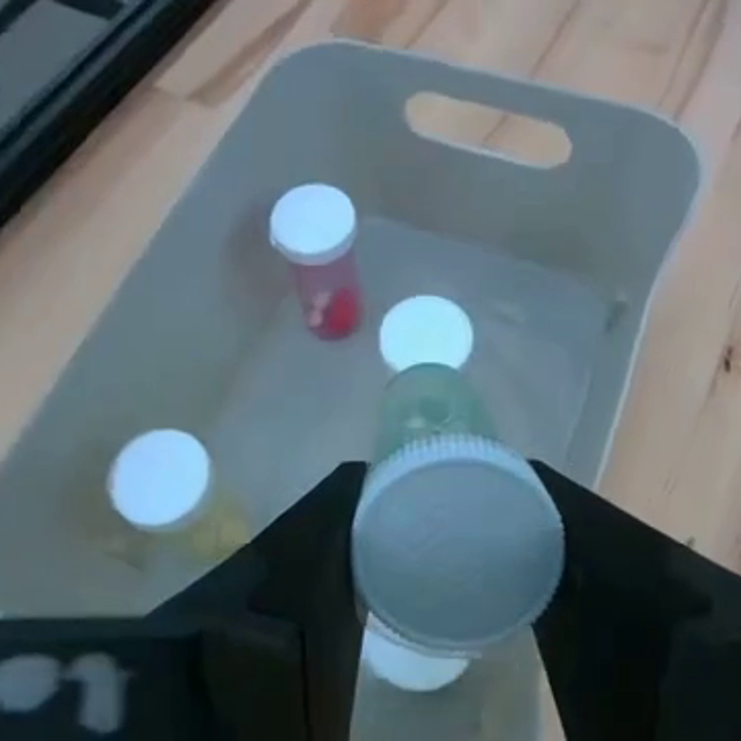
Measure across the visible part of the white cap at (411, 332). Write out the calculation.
Physical size ≈ 2.6 cm
Opposite edges: (378, 335), (471, 329)
Apparent size = √((471 − 378)² + (335 − 329)²) = 93 px
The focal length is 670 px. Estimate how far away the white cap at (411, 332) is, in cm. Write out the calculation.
Depth = focal length × physical size / apparent size = 670 × 2.6 / 93 = 18.7 cm
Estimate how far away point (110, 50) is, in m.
0.34
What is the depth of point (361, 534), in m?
0.08
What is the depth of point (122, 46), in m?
0.34
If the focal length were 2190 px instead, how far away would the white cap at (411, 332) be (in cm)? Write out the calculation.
Depth = focal length × physical size / apparent size = 2190 × 2.6 / 93 = 61.2 cm
